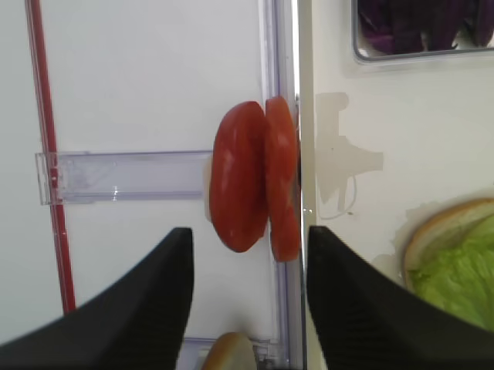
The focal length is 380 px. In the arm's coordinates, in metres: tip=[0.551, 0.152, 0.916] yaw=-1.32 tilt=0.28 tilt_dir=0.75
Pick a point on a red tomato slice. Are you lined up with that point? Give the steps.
Red tomato slice: at (237, 186)
Spot straight below the gripper: (268, 202)
Error right in the picture ≈ -0.015 m
Error up in the picture ≈ 0.008 m
Picture right, in the arm's axes = (cos(yaw), sin(yaw)) = (cos(-1.32), sin(-1.32)) = (0.248, -0.969)
Picture up, in the arm's axes = (-sin(yaw), cos(yaw)) = (0.969, 0.248)
Move = error right × picture right + error up × picture up = -0.015 × (0.248, -0.969) + 0.008 × (0.969, 0.248) = (0.004, 0.017) m
New position = tip + move = (0.551, 0.152) + (0.004, 0.017) = (0.555, 0.169) m
Distance to move = √(0.004² + 0.017²) = 0.017 m
Lined up (within 0.02 m)? 0.017 < 0.02, so yes
